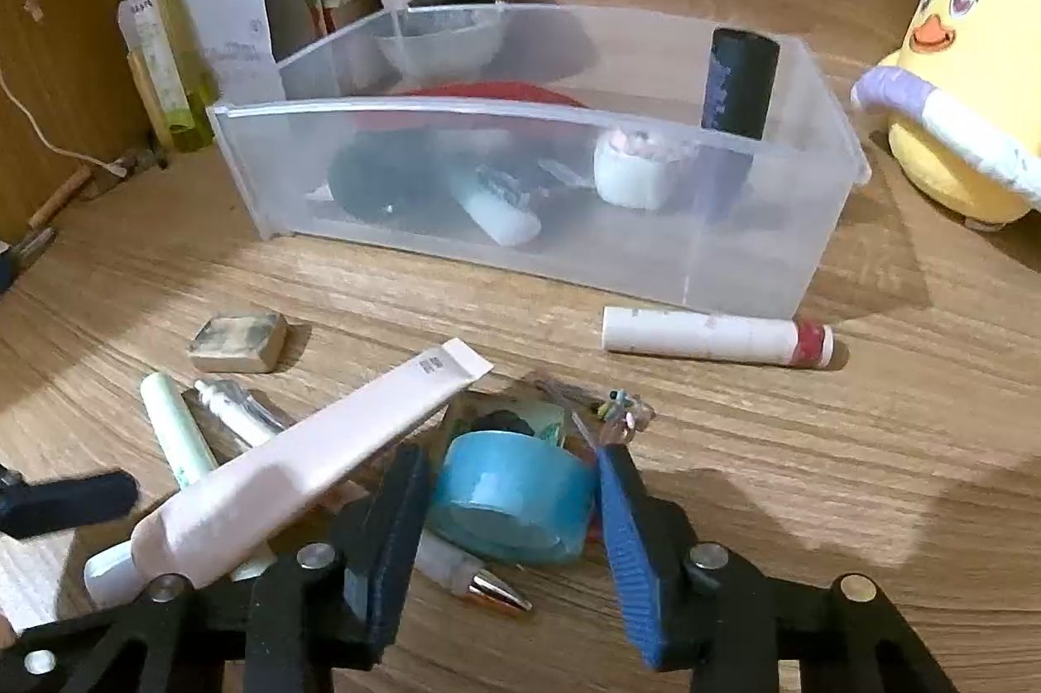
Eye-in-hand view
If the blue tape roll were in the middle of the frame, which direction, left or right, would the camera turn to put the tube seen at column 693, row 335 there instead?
Right
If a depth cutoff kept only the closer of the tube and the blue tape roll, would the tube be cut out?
Yes
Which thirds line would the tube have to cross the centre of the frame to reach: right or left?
Left
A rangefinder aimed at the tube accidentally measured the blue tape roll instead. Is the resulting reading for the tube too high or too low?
Too low
